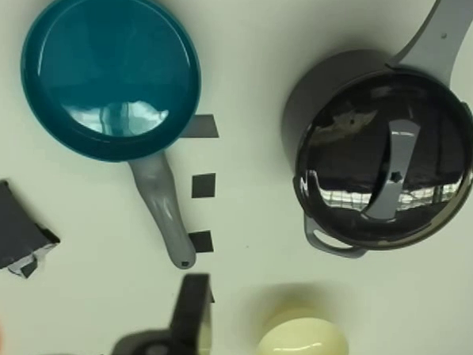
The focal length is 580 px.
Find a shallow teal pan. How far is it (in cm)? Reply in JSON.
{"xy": [110, 67], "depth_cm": 39.4}
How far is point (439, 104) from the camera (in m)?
0.343
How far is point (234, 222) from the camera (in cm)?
46.4
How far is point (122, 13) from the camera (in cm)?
37.9
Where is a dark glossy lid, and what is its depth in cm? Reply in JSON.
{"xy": [388, 150], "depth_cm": 34.5}
